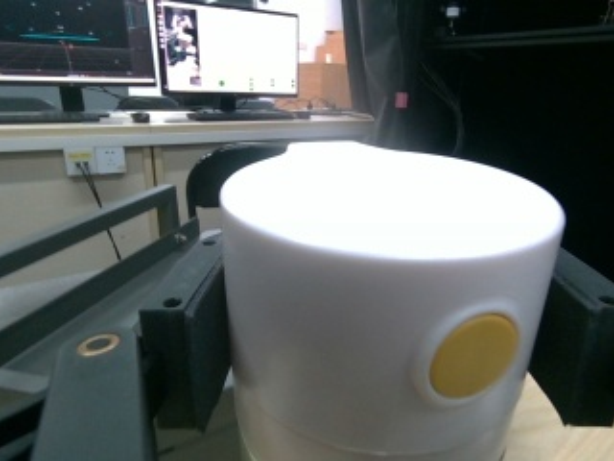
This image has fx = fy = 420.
- Can you tell me whether pixel (388, 125) or pixel (453, 436) is closer to the camera? Reply in plain English.
- It looks like pixel (453, 436) is nearer.
- Depth check: is pixel (421, 77) in front of pixel (492, 229) from the camera's point of view? Return a boolean.
- false
- Quick one: depth of pixel (430, 93)? Reply in plain English.
- It's about 156.8 cm away.
